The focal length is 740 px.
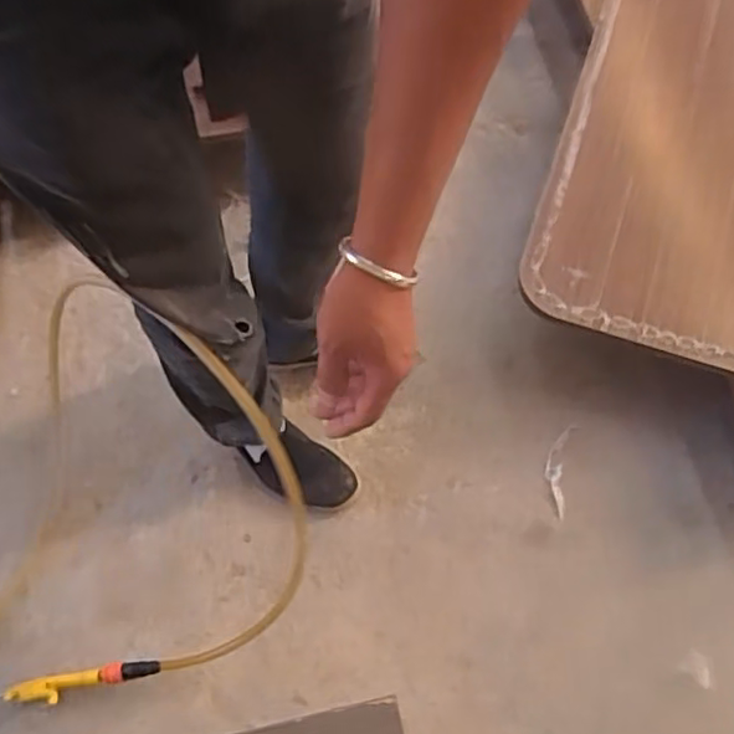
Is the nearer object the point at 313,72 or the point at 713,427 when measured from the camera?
the point at 313,72

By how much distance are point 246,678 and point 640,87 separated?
3.633 feet

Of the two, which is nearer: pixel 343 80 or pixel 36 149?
pixel 36 149

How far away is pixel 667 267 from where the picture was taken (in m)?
1.101

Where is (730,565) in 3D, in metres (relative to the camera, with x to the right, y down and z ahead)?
(0.546, 0.301, 1.046)

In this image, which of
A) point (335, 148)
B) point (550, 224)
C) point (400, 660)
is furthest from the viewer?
point (550, 224)

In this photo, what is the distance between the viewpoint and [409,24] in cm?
47.7

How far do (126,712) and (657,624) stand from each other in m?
0.758

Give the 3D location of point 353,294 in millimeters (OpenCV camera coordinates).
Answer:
(-8, -45, 525)

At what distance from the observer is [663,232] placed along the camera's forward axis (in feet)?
3.706

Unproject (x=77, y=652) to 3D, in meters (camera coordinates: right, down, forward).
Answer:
(-0.398, 0.400, 0.992)

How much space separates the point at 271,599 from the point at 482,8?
80.1 cm

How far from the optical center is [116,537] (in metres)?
1.075

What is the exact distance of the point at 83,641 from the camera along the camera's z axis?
39.37 inches

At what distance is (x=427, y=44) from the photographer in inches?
18.64

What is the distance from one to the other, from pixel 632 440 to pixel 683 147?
1.558 feet

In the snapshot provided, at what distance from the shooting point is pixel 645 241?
44.20 inches

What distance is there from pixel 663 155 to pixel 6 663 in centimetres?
123.4

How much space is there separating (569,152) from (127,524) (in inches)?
34.41

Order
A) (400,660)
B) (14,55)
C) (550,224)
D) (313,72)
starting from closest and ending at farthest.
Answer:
(14,55) < (313,72) < (400,660) < (550,224)

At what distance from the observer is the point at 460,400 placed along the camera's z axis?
1166 mm

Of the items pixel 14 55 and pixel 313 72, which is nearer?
pixel 14 55

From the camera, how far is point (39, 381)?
1184 millimetres
